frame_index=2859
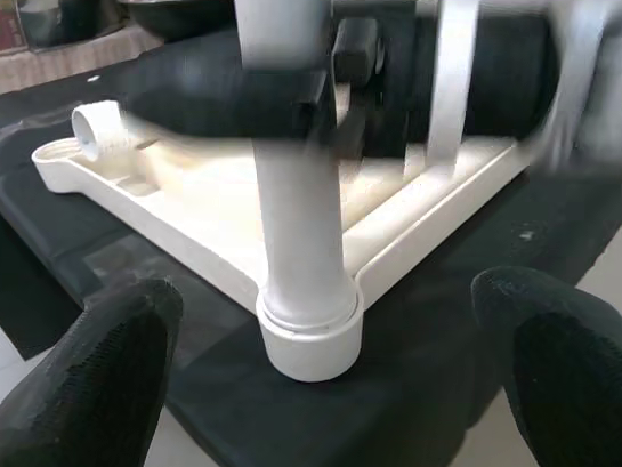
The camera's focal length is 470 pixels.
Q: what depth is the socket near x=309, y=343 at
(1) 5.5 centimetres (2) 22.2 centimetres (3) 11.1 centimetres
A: (2) 22.2 centimetres
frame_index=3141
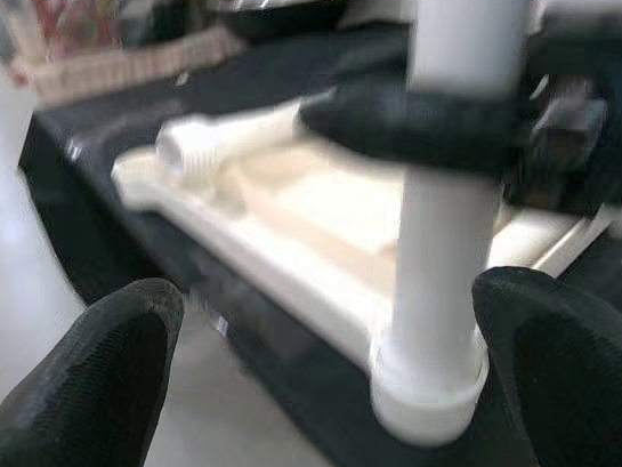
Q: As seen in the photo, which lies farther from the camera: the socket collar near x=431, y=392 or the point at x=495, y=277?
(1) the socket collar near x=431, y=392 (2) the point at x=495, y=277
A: (1) the socket collar near x=431, y=392
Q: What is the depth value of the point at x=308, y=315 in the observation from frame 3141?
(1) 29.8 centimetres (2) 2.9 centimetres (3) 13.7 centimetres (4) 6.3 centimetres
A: (1) 29.8 centimetres
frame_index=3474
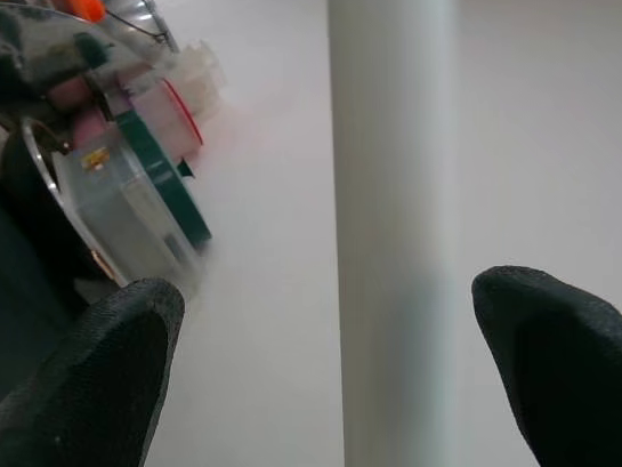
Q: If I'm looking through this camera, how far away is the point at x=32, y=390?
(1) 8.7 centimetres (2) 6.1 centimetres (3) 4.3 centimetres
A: (2) 6.1 centimetres
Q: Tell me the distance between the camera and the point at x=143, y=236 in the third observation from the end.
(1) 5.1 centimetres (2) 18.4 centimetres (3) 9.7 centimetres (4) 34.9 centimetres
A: (4) 34.9 centimetres
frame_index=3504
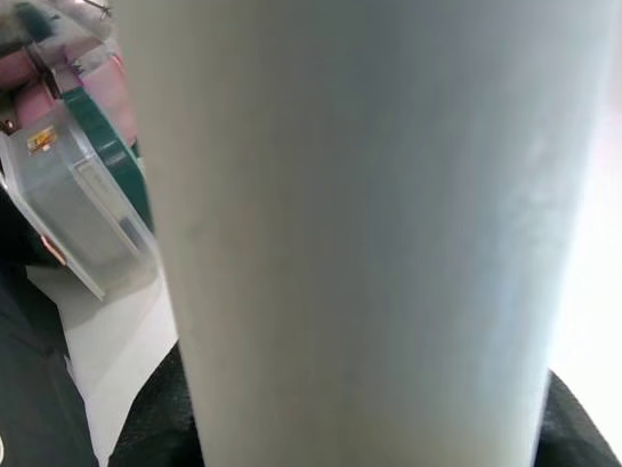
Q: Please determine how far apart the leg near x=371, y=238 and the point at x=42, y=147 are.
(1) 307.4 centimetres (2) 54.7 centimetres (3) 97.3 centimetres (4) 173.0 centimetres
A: (3) 97.3 centimetres
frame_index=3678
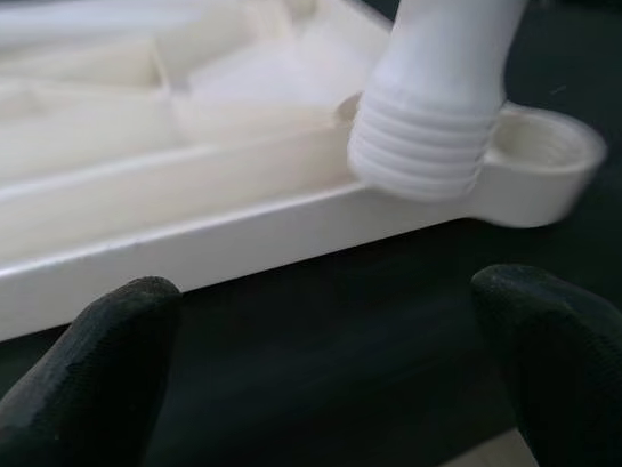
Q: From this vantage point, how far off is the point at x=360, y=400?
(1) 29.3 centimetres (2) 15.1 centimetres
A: (2) 15.1 centimetres
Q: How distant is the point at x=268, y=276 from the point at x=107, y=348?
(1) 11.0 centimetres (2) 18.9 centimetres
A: (1) 11.0 centimetres
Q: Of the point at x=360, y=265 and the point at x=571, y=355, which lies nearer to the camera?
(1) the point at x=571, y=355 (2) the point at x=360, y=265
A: (1) the point at x=571, y=355
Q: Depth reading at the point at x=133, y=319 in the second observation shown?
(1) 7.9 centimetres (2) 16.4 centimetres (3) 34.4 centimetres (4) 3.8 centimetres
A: (1) 7.9 centimetres
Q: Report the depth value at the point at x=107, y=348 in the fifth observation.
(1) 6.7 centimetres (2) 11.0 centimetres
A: (1) 6.7 centimetres
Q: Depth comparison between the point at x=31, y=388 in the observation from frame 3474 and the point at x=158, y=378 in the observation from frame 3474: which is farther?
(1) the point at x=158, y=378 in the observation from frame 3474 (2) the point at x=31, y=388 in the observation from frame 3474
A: (1) the point at x=158, y=378 in the observation from frame 3474
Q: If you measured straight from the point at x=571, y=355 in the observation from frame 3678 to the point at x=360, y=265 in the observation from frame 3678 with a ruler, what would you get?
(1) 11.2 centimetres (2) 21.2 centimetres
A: (1) 11.2 centimetres
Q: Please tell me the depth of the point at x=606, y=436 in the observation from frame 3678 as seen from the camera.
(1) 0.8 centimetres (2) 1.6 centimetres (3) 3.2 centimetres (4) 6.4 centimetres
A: (4) 6.4 centimetres
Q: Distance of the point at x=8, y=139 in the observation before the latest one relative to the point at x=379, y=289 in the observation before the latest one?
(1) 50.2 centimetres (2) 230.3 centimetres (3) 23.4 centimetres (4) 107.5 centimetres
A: (4) 107.5 centimetres
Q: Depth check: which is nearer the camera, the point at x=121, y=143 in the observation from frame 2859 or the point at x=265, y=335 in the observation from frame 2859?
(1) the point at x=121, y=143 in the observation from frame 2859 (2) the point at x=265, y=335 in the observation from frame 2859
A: (2) the point at x=265, y=335 in the observation from frame 2859
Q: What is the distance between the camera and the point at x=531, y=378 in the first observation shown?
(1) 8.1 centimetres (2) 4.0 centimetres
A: (1) 8.1 centimetres
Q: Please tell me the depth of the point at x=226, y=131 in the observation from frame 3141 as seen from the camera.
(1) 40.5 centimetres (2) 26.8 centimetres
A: (1) 40.5 centimetres
